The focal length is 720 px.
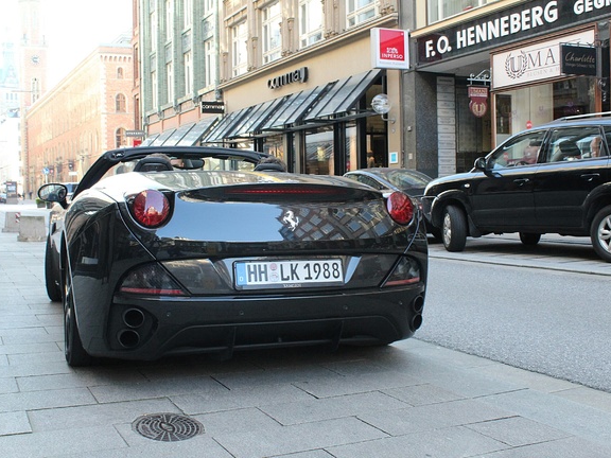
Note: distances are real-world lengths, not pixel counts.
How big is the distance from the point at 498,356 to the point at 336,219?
156 cm

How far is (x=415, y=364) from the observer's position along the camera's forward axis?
4.30 metres

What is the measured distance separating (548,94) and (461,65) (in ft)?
13.2

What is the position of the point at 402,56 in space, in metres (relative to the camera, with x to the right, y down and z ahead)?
(2.98, -5.29, 22.22)

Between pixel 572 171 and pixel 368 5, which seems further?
pixel 368 5

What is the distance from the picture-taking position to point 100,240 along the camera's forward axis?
12.1ft

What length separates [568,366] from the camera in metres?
4.33

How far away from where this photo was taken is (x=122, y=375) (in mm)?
3965

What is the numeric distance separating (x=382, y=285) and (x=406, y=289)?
6.8 inches

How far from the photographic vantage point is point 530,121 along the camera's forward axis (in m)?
19.1

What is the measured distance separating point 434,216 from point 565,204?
2.78m

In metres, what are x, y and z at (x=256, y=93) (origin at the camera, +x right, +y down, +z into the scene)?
(-2.32, -6.36, 33.97)

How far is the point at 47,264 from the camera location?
22.4 ft

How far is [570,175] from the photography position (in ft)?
31.5

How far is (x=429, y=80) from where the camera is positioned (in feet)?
74.5

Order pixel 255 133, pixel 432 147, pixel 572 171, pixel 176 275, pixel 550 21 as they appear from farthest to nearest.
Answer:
1. pixel 255 133
2. pixel 432 147
3. pixel 550 21
4. pixel 572 171
5. pixel 176 275

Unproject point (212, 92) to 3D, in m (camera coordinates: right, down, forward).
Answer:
(-5.05, -7.42, 39.27)

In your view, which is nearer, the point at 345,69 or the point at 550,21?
the point at 550,21

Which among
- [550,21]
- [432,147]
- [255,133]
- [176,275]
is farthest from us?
[255,133]

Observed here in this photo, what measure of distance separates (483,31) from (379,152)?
6233 millimetres

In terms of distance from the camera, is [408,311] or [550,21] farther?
[550,21]

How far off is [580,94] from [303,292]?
50.7ft

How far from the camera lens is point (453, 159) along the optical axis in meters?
23.1
